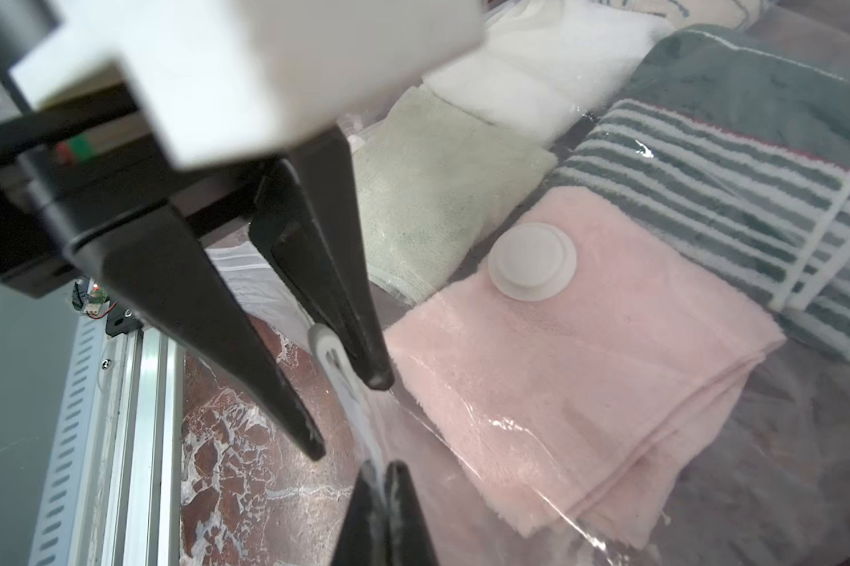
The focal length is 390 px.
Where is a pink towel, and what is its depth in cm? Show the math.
Location: (551, 386)
Edges: (463, 464), (694, 265)
Size in pixels = √((694 − 463)² + (464 − 265)²) = 305 px
Actual size ≈ 17.5 cm
Depth = focal length × actual size ÷ size in pixels = 390 × 17.5 ÷ 305 = 22.4 cm
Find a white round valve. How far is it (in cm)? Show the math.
Location: (532, 256)
Edges: (488, 262), (576, 262)
Size in pixels = 576 − 488 = 88 px
Actual size ≈ 5.5 cm
Depth = focal length × actual size ÷ size in pixels = 390 × 5.5 ÷ 88 = 24.4 cm
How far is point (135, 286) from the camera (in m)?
0.08
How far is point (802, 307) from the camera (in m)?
0.21
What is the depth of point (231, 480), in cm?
29.3
